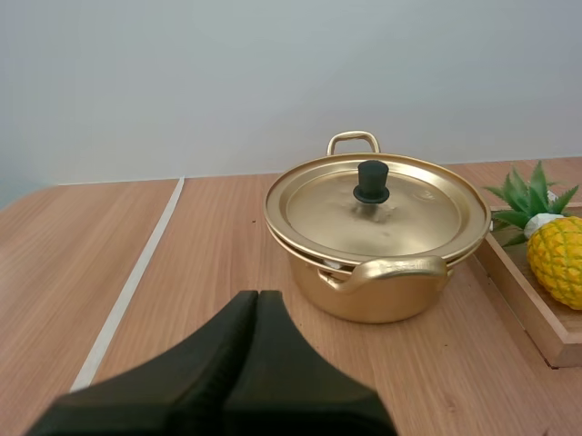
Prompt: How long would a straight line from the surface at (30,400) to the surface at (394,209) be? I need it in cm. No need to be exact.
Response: 28 centimeters

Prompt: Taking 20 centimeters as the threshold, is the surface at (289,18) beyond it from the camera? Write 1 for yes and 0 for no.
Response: 1

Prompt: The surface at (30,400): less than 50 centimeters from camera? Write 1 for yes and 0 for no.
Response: 1

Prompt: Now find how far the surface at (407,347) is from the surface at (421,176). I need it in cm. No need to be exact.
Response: 15 centimeters

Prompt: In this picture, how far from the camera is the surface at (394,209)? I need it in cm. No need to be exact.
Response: 26 centimeters

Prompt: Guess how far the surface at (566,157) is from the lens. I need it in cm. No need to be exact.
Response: 48 centimeters

